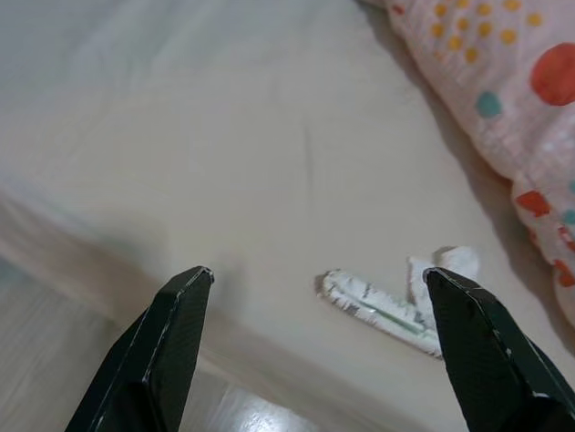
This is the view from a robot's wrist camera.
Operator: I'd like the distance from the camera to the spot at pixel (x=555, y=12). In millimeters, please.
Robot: 331 mm
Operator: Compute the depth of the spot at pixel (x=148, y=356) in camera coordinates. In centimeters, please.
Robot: 7.1 cm
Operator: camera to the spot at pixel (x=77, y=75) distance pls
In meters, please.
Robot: 0.344 m
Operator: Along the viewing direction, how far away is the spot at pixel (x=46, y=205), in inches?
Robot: 11.8 in
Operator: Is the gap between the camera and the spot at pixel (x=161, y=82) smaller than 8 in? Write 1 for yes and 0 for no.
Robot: 0
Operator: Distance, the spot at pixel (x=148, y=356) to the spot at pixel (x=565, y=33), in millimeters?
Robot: 418 mm
